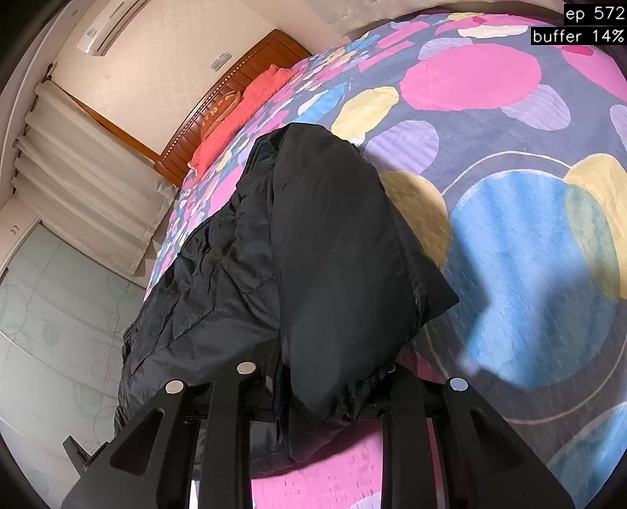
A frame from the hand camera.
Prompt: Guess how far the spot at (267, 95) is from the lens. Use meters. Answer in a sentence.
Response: The distance from the camera to the spot at (267, 95) is 1.074 meters.

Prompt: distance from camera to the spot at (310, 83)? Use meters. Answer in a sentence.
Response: In this image, the depth of the spot at (310, 83) is roughly 0.588 meters.

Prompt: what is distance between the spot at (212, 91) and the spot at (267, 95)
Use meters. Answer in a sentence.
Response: The segment joining the spot at (212, 91) and the spot at (267, 95) has a length of 0.666 meters.

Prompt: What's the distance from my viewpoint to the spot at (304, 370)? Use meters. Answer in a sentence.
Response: In camera coordinates, the spot at (304, 370) has a depth of 0.078 meters.

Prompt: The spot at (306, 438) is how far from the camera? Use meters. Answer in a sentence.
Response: The distance between the lens and the spot at (306, 438) is 0.079 meters.

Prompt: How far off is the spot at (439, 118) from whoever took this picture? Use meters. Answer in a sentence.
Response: As far as I can tell, the spot at (439, 118) is 0.157 meters from the camera.

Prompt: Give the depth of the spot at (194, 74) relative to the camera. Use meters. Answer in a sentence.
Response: From the viewpoint of this photo, the spot at (194, 74) is 1.218 meters away.

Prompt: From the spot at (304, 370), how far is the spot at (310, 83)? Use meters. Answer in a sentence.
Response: The real-world distance between the spot at (304, 370) and the spot at (310, 83) is approximately 0.784 meters.

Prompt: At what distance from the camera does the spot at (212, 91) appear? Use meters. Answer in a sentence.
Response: The spot at (212, 91) lies at roughly 1.328 meters from the camera.

